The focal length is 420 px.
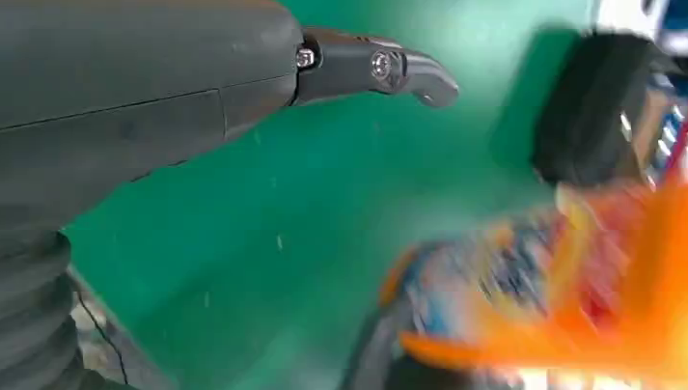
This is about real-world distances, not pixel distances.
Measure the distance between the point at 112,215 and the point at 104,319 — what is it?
59 mm

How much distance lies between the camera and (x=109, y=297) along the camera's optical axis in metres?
0.226

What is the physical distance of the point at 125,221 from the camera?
22.2 centimetres

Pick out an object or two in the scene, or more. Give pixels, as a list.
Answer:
- blurred bottle [611, 305]

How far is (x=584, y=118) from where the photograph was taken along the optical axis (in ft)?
2.021

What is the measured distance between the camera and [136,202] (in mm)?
224

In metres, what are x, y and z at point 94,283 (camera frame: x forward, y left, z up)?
(0.217, 0.131, -0.046)

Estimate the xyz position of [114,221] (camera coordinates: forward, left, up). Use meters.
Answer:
(0.217, 0.120, -0.014)

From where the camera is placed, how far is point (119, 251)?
223 millimetres

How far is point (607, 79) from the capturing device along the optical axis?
612mm

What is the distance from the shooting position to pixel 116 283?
22.7cm

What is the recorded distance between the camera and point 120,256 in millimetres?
225
